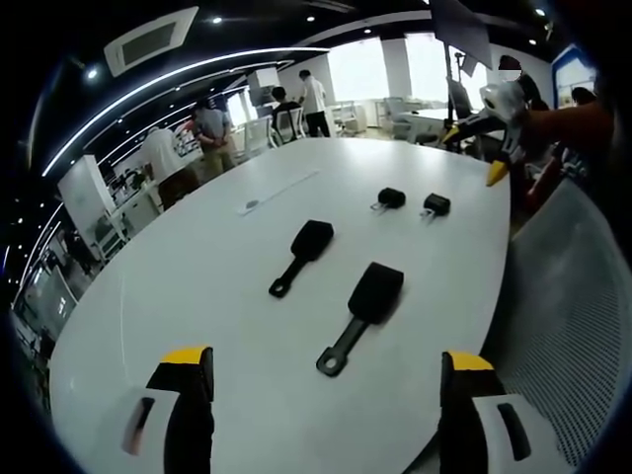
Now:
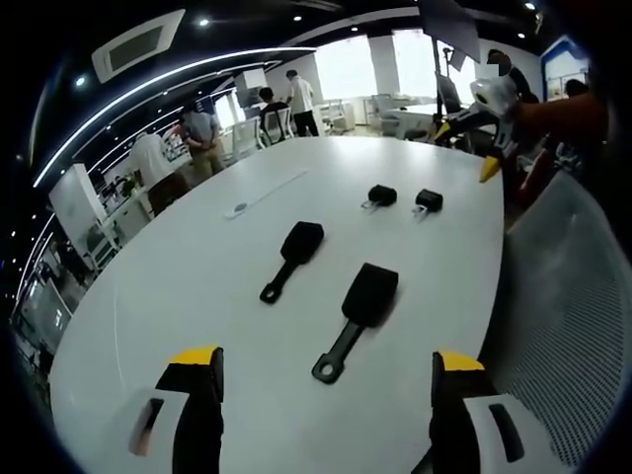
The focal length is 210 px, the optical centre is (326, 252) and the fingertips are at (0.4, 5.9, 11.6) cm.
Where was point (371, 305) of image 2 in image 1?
[376, 302]
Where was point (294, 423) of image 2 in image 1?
[296, 415]
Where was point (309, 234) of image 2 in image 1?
[319, 232]
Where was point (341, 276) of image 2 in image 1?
[348, 274]
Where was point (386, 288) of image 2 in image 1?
[392, 287]
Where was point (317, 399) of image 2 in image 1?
[320, 393]
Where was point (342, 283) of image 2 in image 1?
[349, 281]
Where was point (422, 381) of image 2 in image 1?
[428, 380]
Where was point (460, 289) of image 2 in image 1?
[464, 292]
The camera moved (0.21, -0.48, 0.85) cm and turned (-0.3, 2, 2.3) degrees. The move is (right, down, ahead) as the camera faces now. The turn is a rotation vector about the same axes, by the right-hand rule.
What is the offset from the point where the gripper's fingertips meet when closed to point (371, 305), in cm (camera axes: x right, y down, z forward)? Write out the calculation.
Match in image 1: (376, 302)
Lens distortion: small
Without the rotation = (376, 302) rotated by (0.3, -2, -2.3) degrees = (370, 299)
Parallax in y = 299 - 305 = -6 px, too small to triangulate
Depth: about 23.0 cm
Right of the camera: about 5.1 cm
Down from the camera: about 6.0 cm
Offset = (right, down, depth) - fingertips = (5.1, 6.0, 23.0) - (0.4, 5.9, 11.6) = (4.7, 0.1, 11.4) cm
Between the fingers? no
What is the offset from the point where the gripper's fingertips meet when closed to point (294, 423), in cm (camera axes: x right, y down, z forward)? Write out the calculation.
Match in image 1: (296, 415)
Lens distortion: too large to triangulate
Depth: about 16.5 cm
Right of the camera: about -3.4 cm
Down from the camera: about 18.0 cm
Offset = (right, down, depth) - fingertips = (-3.4, 18.0, 16.5) - (0.4, 5.9, 11.6) = (-3.8, 12.1, 4.9) cm
Between the fingers? no
